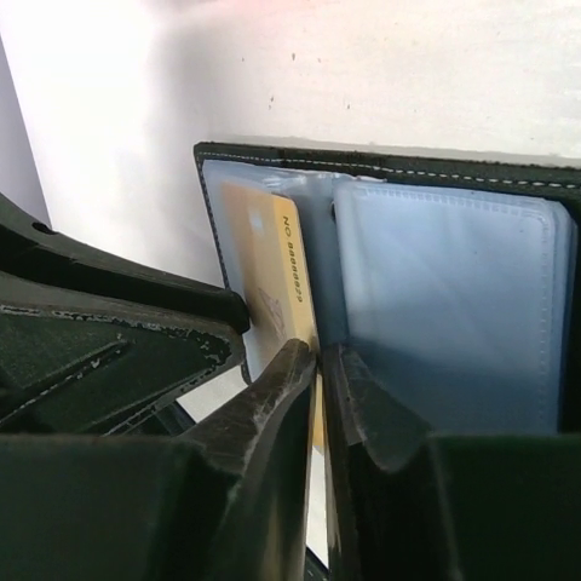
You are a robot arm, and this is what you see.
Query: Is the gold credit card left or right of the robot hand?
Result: Left.
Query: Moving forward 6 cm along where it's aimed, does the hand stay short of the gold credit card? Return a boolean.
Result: False
